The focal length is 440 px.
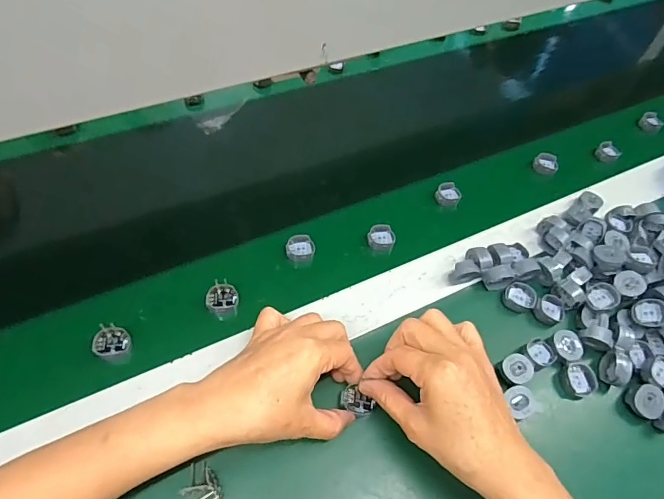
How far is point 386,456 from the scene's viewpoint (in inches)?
13.92

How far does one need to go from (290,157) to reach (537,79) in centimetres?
81.1

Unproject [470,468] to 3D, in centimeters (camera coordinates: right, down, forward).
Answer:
(9.0, 14.2, 28.6)

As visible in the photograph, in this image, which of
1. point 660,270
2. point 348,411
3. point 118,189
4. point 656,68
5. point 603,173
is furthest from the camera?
point 656,68

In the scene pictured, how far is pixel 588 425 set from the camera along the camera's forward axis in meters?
0.38

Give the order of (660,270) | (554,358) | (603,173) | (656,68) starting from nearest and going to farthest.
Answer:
(554,358)
(660,270)
(603,173)
(656,68)

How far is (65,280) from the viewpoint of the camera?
98.8cm

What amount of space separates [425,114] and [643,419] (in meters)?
0.98

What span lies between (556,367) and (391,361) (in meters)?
0.17

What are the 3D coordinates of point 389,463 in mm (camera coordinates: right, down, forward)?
(45, 170, 351)

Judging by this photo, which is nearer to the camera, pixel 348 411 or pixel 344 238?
pixel 348 411

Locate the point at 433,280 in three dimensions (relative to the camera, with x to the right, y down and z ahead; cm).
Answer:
(10.1, 3.1, 44.2)

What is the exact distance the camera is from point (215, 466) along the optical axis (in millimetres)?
335

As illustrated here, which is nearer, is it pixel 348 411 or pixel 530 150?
pixel 348 411

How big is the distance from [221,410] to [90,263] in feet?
2.88

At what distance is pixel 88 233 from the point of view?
982mm

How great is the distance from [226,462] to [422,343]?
17.5cm

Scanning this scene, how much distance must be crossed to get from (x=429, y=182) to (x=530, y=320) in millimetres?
202

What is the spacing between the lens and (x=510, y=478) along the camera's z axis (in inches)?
10.97

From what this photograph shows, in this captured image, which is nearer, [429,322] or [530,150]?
[429,322]

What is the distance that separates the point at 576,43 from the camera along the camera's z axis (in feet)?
4.04

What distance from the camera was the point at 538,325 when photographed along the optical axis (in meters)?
0.42

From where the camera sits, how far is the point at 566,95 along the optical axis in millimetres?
1303
